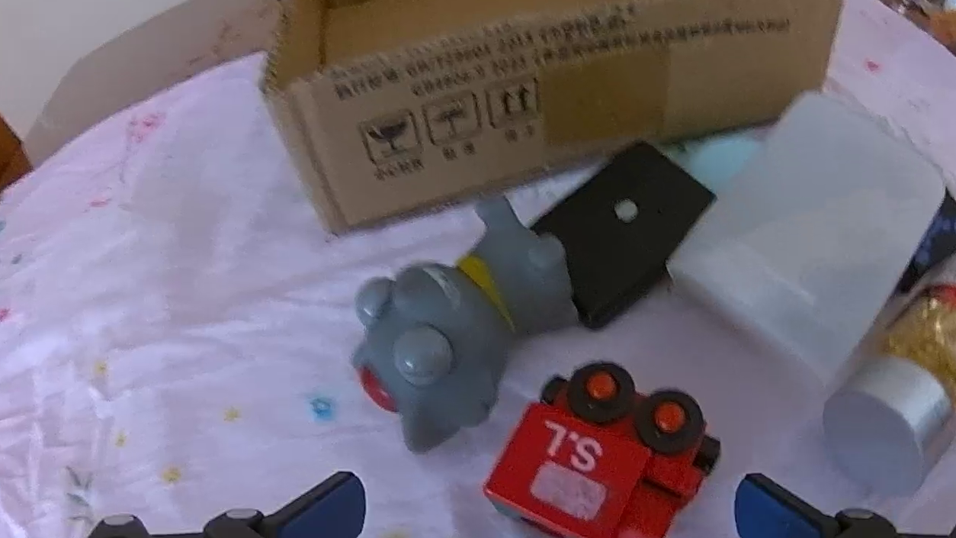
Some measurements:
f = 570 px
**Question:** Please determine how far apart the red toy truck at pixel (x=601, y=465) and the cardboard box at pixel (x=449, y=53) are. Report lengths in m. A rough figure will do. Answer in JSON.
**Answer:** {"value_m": 0.14}

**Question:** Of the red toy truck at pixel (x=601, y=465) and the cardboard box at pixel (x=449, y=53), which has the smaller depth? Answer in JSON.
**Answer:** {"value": "red toy truck"}

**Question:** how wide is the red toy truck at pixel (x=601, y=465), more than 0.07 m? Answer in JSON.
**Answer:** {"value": false}

